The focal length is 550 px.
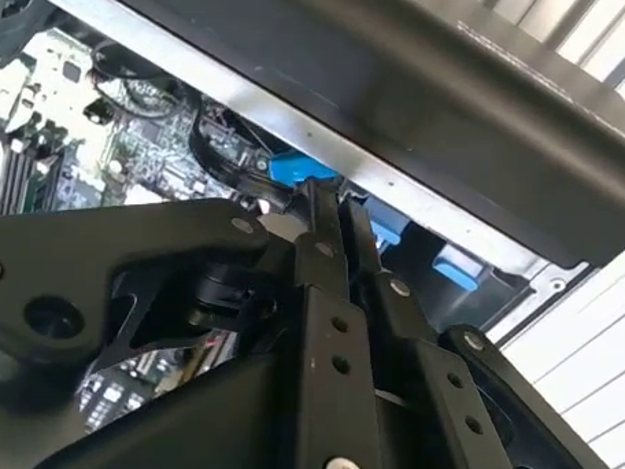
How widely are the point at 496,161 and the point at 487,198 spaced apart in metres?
0.011

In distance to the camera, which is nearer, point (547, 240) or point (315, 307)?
point (315, 307)

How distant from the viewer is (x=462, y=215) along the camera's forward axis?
162 millimetres

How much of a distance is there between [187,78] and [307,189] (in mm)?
47

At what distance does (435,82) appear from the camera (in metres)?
0.144

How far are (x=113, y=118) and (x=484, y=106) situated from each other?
27.0 centimetres

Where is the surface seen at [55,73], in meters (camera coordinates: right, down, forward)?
(-0.162, -0.101, 0.340)

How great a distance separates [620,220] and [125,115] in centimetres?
29.1

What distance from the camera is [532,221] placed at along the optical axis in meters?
0.157

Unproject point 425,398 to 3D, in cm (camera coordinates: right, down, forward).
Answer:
(1.9, 2.7, 8.9)

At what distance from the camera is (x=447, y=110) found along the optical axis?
0.480 ft

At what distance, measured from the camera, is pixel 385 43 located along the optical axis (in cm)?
14.2

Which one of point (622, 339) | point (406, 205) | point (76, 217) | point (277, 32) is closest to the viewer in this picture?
point (76, 217)

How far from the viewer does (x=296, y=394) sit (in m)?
0.076

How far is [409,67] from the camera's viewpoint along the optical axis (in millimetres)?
143

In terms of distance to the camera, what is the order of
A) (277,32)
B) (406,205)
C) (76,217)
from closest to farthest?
1. (76,217)
2. (277,32)
3. (406,205)

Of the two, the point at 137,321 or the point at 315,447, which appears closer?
the point at 315,447

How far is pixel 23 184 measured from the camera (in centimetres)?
38.5

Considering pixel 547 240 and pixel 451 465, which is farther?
pixel 547 240

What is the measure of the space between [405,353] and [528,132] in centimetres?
7.9

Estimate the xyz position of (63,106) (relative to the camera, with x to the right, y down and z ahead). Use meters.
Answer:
(-0.162, -0.084, 0.352)

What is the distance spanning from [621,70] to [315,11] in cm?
21.6

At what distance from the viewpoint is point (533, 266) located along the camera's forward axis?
16.6cm
